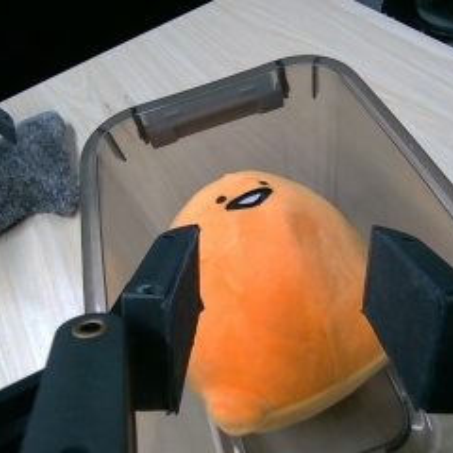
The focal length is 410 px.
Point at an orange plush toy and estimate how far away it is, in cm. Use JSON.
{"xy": [278, 284], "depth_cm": 18.8}
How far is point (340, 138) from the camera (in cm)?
26.3
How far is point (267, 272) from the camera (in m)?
0.191
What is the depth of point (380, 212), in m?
0.245
